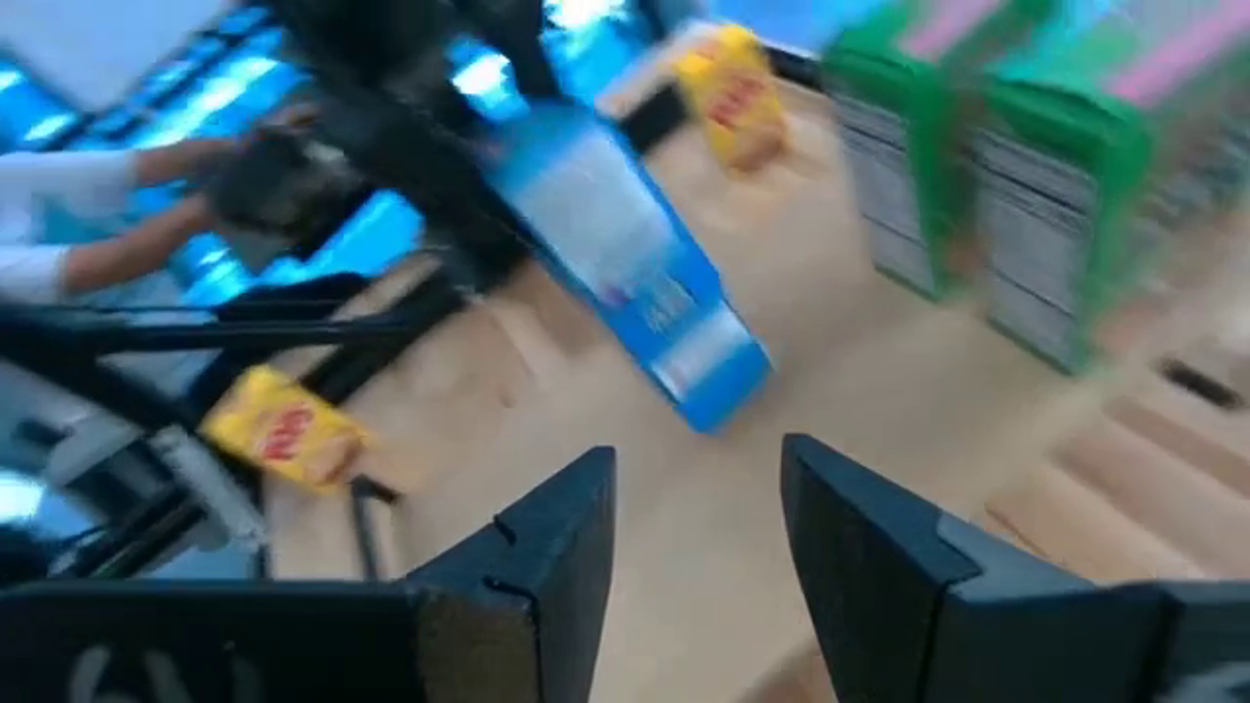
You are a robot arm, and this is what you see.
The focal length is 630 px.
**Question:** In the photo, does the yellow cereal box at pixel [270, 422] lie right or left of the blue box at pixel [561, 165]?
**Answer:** Left

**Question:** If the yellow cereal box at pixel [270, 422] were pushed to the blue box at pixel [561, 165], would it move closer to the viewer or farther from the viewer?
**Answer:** Closer

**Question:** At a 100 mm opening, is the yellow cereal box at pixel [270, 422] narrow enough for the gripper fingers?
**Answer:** Yep

